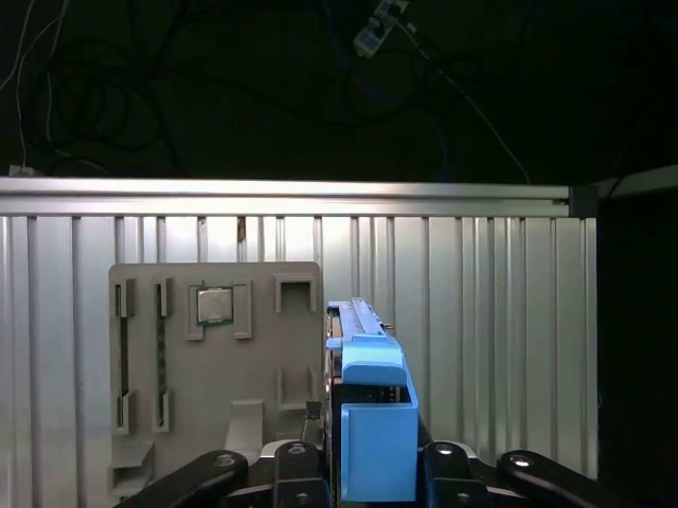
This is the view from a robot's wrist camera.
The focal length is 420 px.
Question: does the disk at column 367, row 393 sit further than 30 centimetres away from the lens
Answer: No

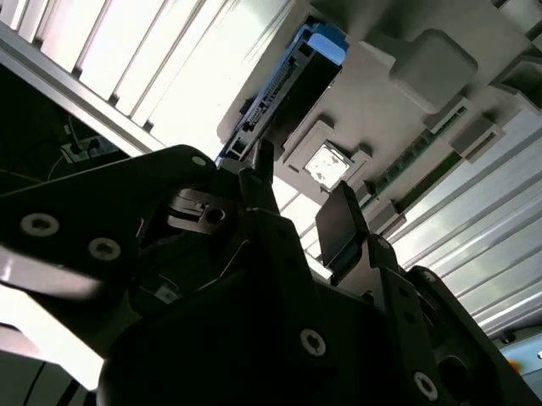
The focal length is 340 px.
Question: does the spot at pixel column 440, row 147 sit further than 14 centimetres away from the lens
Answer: Yes

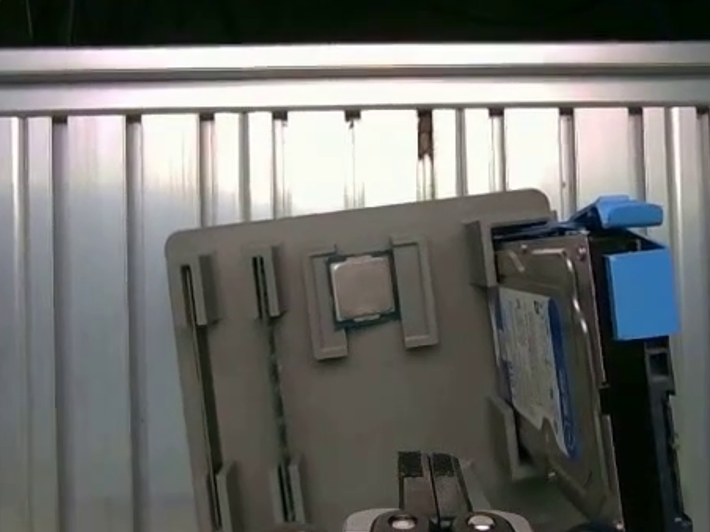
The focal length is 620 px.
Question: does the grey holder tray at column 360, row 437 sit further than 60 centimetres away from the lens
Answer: No

